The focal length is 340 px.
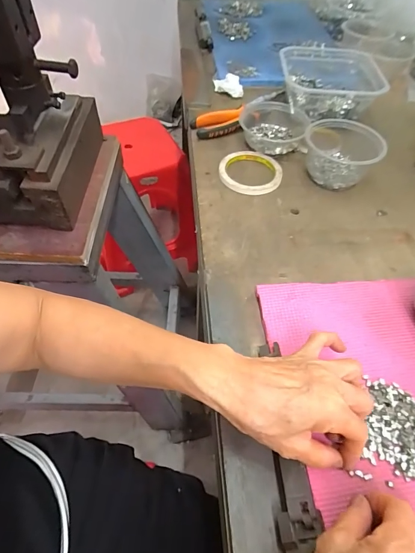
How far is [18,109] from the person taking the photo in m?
0.43

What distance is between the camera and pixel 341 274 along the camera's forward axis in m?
0.42

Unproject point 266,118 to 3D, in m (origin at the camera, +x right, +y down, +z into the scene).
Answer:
(0.103, -0.278, 0.592)

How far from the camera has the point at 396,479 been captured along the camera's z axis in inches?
11.08

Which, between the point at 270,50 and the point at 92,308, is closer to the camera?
the point at 92,308

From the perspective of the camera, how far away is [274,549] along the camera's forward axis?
10.34 inches

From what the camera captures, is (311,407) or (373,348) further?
(373,348)

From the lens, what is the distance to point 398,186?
0.53 m

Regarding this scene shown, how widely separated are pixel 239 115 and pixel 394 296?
1.273ft

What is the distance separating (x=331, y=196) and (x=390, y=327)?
0.22 metres

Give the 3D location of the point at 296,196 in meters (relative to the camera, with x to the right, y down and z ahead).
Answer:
(0.134, -0.120, 0.507)

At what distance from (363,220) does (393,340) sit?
192 millimetres

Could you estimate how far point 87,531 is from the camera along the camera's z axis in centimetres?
38.3

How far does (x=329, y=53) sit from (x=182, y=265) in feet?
2.52

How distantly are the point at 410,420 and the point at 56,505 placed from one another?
14.91 inches

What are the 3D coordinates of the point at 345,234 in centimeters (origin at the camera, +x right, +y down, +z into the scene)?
(19.1, -5.9, 46.7)

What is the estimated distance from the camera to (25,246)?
473 mm

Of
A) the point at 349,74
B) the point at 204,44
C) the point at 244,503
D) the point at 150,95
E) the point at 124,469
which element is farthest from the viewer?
the point at 150,95

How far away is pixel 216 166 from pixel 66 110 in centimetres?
23.6

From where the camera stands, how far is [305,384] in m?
0.25

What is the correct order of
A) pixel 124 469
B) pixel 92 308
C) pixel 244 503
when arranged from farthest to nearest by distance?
pixel 124 469 → pixel 92 308 → pixel 244 503

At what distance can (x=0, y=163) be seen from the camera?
1.397 feet

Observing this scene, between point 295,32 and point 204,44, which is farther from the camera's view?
point 295,32
